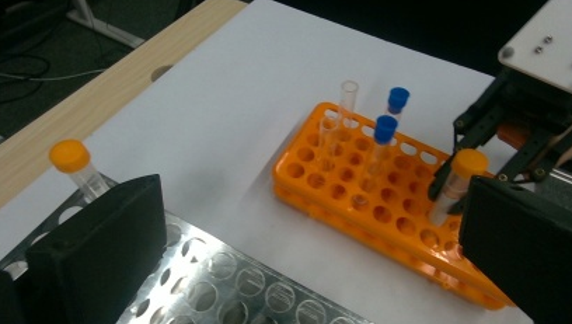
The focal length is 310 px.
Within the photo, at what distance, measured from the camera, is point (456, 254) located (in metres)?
0.26

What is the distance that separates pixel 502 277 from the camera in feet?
0.24

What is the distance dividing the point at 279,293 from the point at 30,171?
0.33 m

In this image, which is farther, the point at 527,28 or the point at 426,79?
the point at 426,79

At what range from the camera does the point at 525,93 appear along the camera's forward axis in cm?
22.9

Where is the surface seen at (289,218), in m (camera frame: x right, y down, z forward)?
(0.004, 0.059, 0.319)

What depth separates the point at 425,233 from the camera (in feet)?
0.90

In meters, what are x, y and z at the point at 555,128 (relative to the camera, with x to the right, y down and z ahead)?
(0.193, -0.024, 0.217)

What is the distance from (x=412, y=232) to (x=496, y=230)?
0.690 feet

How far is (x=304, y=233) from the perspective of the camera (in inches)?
12.25

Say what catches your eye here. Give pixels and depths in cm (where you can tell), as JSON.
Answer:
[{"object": "uncapped clear tube", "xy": [348, 101]}, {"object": "metal rack", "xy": [233, 284], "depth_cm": 20.8}, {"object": "orange cap", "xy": [470, 162], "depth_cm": 21.4}]

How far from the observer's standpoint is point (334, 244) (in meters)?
0.31

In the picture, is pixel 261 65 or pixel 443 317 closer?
pixel 443 317

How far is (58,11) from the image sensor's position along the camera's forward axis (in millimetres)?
1604

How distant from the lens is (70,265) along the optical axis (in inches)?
2.08

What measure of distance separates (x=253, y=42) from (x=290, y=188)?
298 millimetres

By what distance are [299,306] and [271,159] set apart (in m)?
0.19

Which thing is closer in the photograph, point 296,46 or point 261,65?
point 261,65
